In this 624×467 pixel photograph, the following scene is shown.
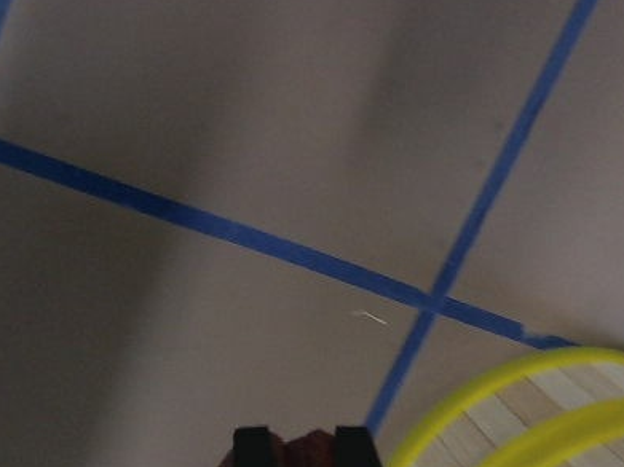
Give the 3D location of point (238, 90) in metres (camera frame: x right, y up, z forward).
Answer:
(-0.032, 0.064, 0.323)

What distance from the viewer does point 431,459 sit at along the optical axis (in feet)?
1.23

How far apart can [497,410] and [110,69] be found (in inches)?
9.56

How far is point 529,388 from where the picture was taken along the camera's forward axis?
37.9cm

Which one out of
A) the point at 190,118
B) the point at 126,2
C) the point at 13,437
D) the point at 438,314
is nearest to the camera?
the point at 126,2

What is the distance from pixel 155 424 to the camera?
0.36 m

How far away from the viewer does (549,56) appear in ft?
1.18

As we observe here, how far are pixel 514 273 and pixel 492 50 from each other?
11.4 cm

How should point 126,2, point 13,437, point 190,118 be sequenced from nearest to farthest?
point 126,2 → point 190,118 → point 13,437

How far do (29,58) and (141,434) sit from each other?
7.34 inches

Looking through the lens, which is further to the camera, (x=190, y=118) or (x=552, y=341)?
(x=552, y=341)

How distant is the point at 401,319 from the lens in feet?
1.24

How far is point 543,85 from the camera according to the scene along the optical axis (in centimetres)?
36.2

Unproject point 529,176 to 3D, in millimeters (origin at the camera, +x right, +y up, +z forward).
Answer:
(106, 29, 374)

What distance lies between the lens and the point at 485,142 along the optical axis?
0.36m

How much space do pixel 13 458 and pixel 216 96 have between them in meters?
0.20

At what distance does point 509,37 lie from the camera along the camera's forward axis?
350 millimetres

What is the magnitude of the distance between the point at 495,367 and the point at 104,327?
20.3 centimetres

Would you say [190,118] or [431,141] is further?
[431,141]

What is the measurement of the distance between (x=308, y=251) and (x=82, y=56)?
0.448 feet

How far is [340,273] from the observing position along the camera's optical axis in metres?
0.36

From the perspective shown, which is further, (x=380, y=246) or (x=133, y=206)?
(x=380, y=246)

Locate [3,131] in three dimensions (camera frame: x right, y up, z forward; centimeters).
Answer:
(-13.0, 4.3, 30.1)
